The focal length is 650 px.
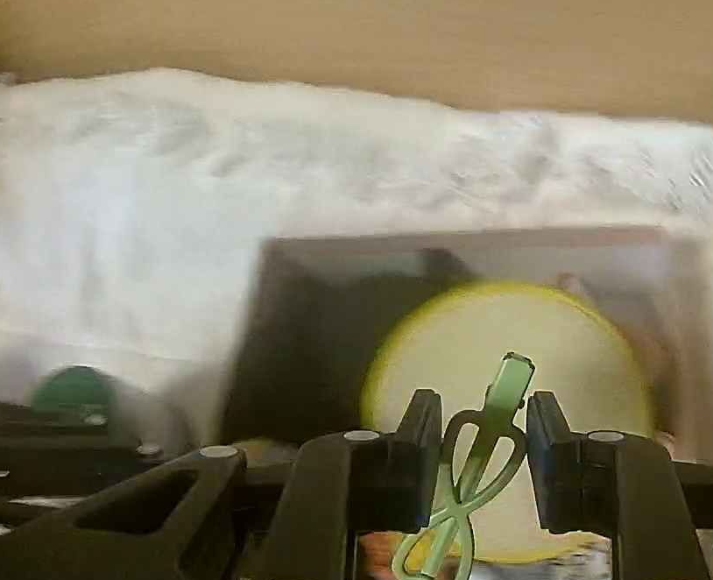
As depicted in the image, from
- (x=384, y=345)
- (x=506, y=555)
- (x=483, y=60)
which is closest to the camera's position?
(x=506, y=555)

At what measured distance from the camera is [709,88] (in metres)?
0.288

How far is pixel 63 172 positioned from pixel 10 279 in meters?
0.095

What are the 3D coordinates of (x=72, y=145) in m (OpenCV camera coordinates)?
(-0.194, -0.092, 0.401)

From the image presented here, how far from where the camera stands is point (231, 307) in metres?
0.388

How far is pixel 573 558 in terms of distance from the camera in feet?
0.750

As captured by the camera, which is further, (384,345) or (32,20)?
(32,20)

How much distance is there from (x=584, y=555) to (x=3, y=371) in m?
0.385

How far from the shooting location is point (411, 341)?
248 millimetres

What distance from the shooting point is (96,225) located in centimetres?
40.9

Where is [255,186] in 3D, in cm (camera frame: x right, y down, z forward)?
(-6.1, -6.0, 37.9)

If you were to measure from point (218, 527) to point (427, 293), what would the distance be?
0.733ft

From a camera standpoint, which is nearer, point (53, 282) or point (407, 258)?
point (407, 258)

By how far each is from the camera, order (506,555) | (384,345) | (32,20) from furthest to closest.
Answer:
(32,20) > (384,345) > (506,555)

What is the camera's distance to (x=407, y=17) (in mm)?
321

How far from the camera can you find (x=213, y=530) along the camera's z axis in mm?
77

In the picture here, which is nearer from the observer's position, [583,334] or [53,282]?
[583,334]

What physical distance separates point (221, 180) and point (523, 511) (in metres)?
0.256

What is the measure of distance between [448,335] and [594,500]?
0.494ft

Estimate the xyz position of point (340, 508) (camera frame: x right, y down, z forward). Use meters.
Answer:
(-0.003, 0.027, 0.079)

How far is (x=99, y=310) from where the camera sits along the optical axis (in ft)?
1.350

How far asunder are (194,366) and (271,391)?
0.098m

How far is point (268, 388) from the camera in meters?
0.293
